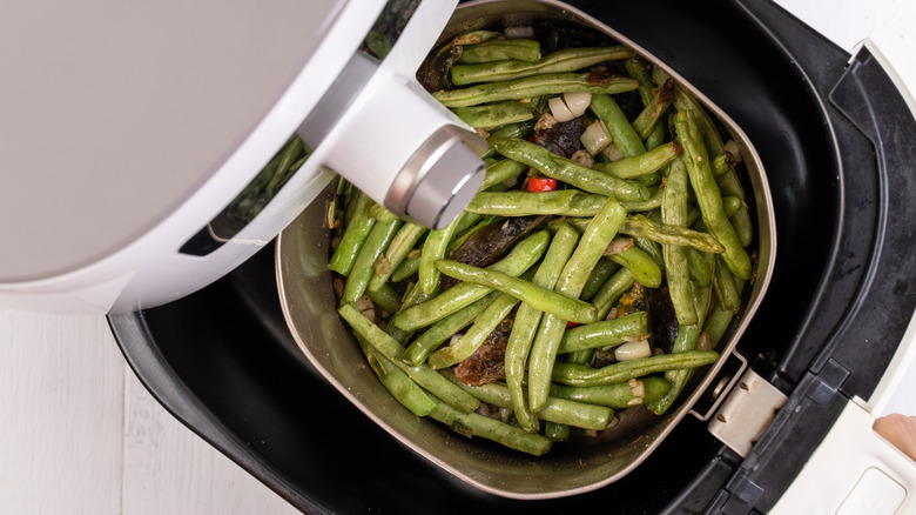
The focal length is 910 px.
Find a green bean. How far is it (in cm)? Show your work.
Position in the image: (573, 291)
Edges: (529, 403), (611, 201)
Span in pixels = √((611 - 529)² + (403 - 201)²) = 218 px
Actual span ≈ 8.5 cm
Depth = focal length × actual span / span in pixels = 910 × 8.5 / 218 = 35.5 cm
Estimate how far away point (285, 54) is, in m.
0.206
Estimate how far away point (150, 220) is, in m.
0.207
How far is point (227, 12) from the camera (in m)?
0.209
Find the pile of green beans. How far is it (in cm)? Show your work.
Position in the image: (558, 260)
Edges: (399, 401), (699, 105)
Span in pixels = √((699 - 399)² + (401 - 105)²) = 421 px
Actual span ≈ 16.6 cm
Depth = focal length × actual span / span in pixels = 910 × 16.6 / 421 = 35.9 cm
